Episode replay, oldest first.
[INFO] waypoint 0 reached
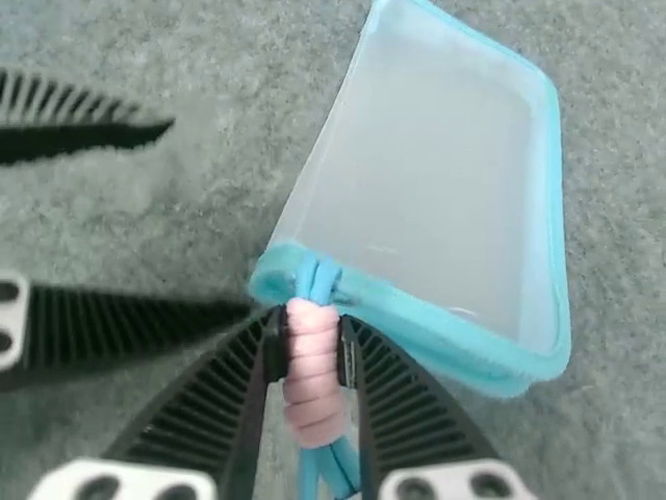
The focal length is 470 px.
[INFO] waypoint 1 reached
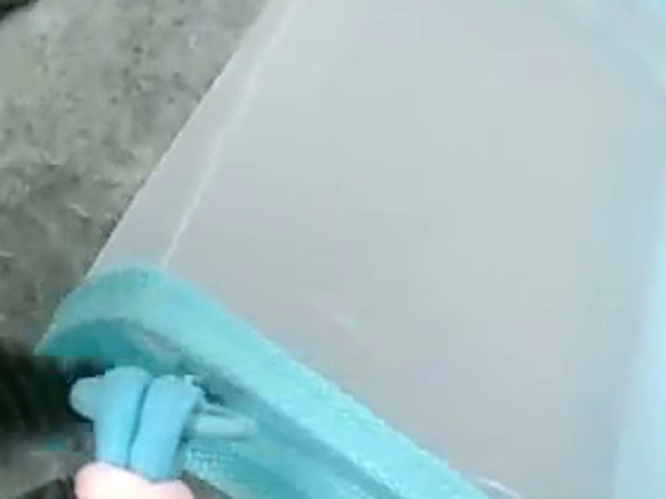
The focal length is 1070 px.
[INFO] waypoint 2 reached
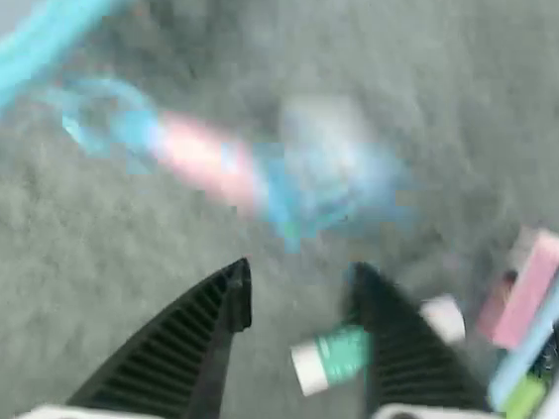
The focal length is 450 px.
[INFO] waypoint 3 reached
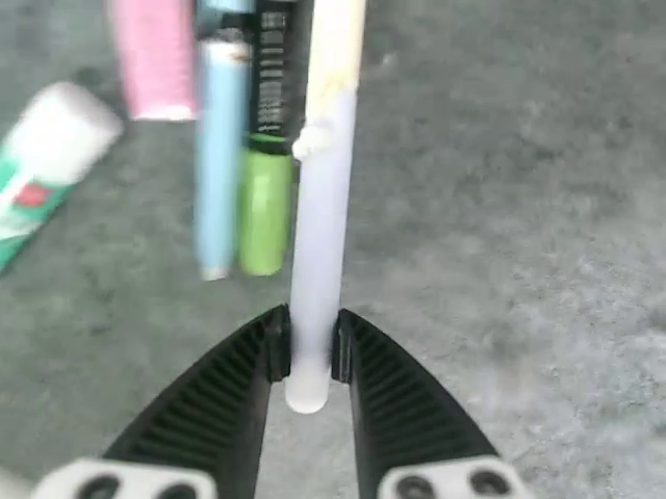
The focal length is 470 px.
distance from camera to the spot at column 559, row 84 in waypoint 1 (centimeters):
31
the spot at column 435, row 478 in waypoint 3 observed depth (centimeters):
7
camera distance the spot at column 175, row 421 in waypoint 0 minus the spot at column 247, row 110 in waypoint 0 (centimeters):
-18
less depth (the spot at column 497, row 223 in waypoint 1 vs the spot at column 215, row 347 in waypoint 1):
spot at column 215, row 347 in waypoint 1
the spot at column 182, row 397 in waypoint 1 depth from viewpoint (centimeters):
12
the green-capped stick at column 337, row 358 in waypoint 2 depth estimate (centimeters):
20
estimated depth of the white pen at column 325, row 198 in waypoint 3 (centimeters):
12
